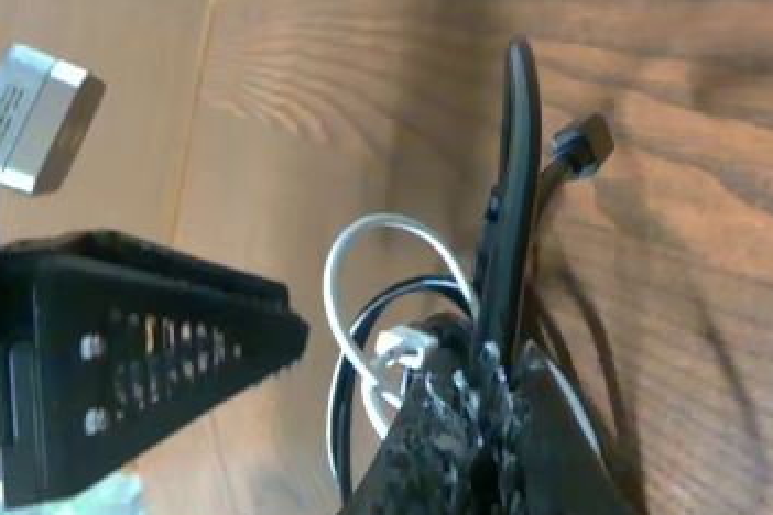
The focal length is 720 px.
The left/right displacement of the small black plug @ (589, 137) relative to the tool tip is 3 cm right.
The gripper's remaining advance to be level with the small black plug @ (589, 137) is 11 cm.
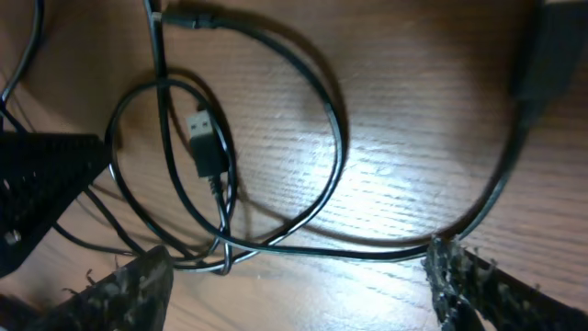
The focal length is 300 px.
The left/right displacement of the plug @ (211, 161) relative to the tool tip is 4 cm left.
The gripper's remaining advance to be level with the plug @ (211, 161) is 7 cm.
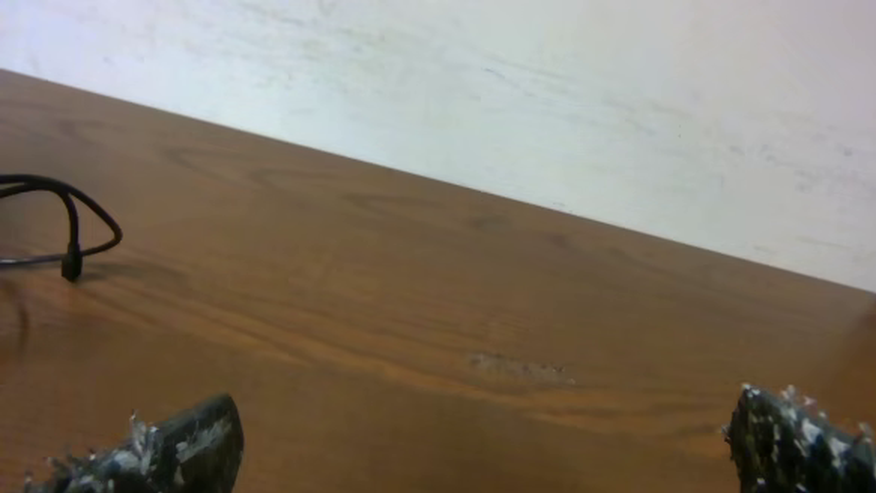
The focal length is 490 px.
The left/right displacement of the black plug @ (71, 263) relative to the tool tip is 27 cm left.
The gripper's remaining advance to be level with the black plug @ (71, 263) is 22 cm.
